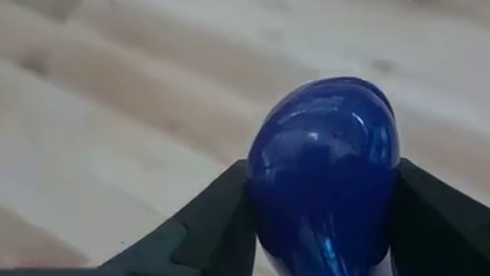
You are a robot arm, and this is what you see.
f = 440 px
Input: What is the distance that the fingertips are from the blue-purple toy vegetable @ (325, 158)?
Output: 2.3 cm
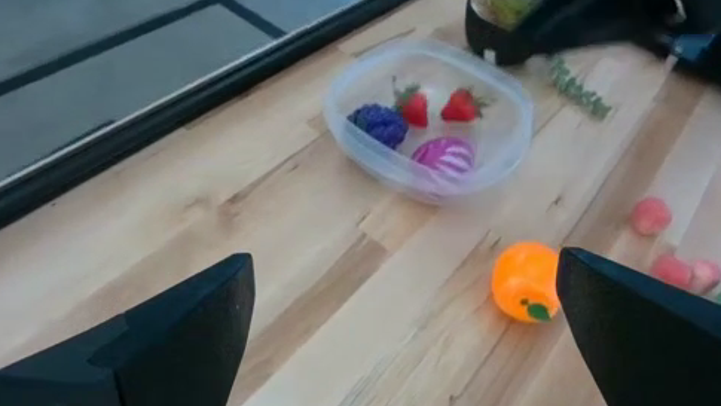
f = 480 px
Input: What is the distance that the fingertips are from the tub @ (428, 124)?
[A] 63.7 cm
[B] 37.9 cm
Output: B
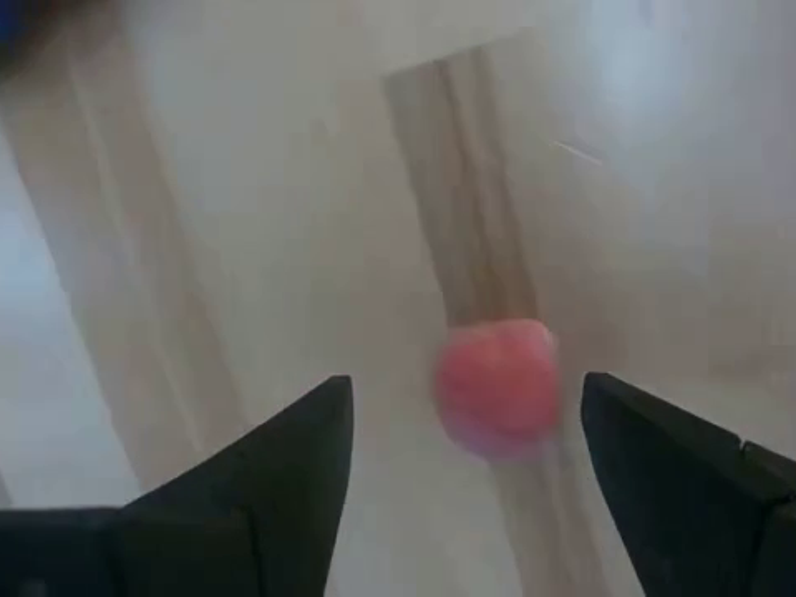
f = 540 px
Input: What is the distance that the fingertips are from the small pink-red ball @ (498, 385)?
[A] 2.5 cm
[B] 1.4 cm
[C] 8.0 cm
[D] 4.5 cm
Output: B
